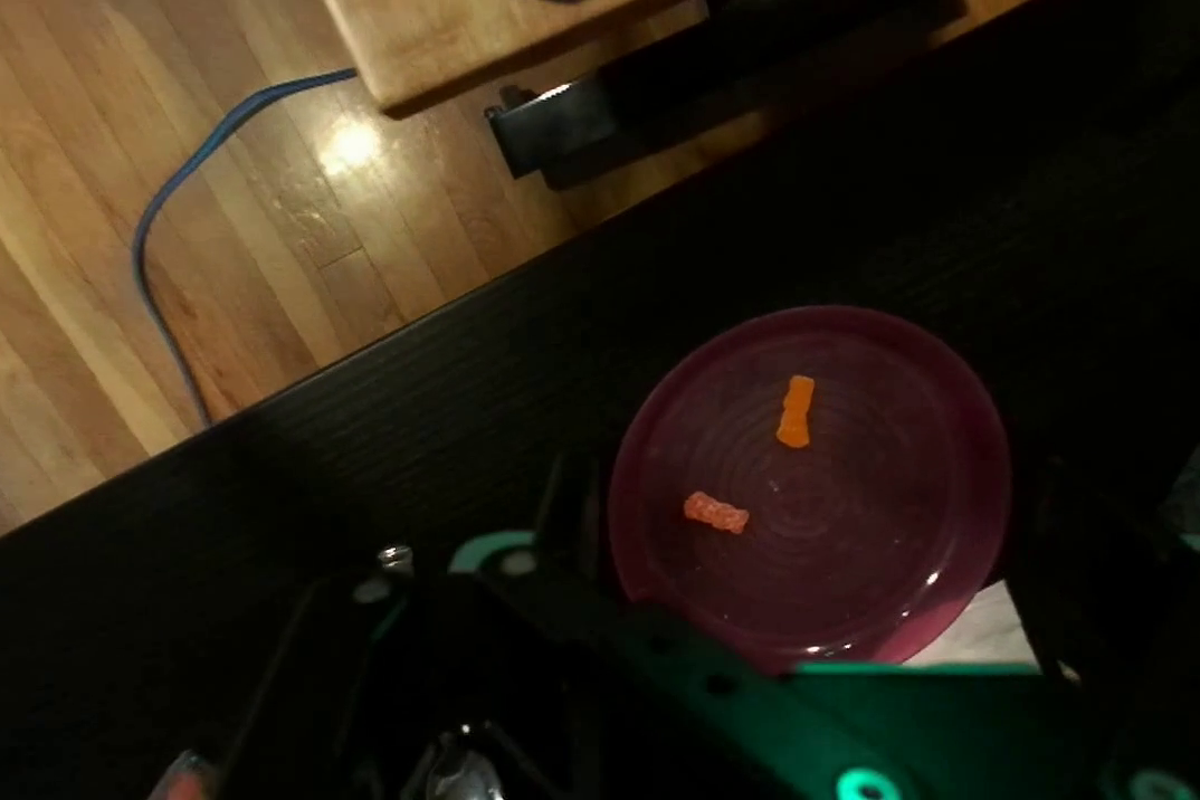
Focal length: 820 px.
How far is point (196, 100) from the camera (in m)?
1.019
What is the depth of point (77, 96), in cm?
100.9
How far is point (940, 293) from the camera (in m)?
0.375
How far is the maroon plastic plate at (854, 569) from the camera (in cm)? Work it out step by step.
True size ~ 18.1 cm
Edge pixels: (650, 395), (986, 576)
Size in the image = sqrt((986 - 650)**2 + (576 - 395)**2) = 382 px
Distance = focal length * true size / size in the image = 820 * 18.1 / 382 = 38.9 cm
